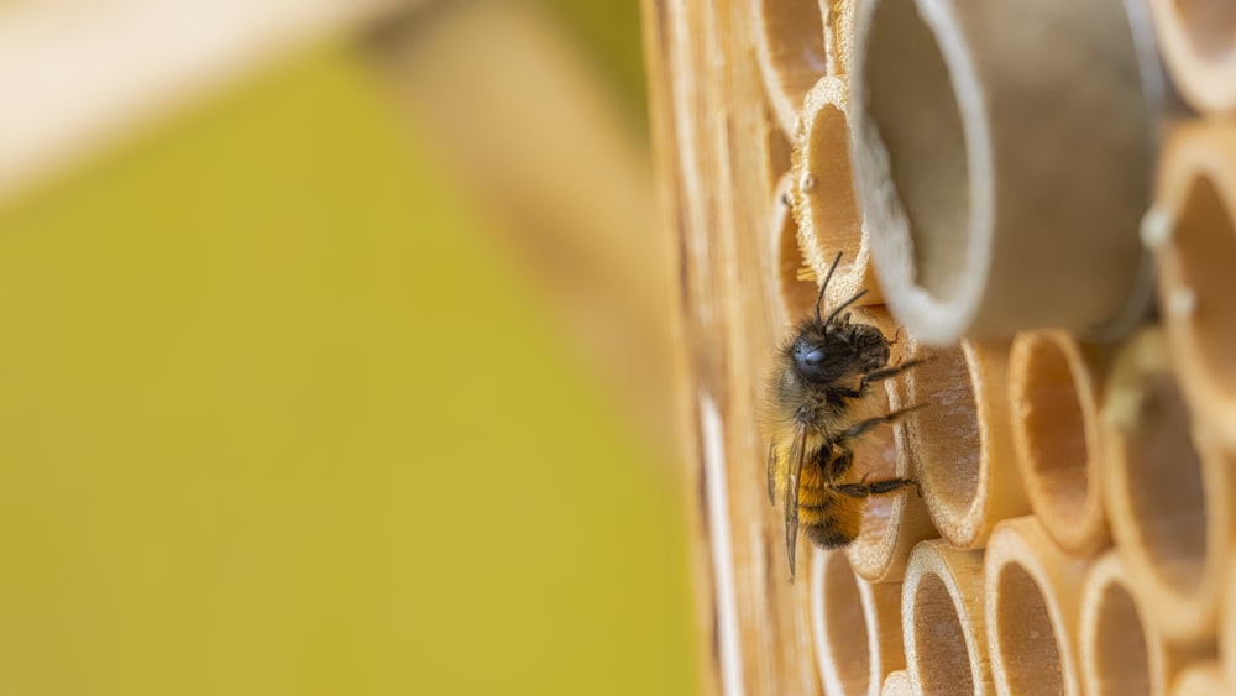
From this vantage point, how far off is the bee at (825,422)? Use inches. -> 3.3
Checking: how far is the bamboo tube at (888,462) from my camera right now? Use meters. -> 0.084
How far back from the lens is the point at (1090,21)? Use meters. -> 0.059
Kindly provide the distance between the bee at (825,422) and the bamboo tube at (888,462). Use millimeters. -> 3
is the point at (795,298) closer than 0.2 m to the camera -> Yes.
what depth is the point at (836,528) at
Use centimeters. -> 8.3
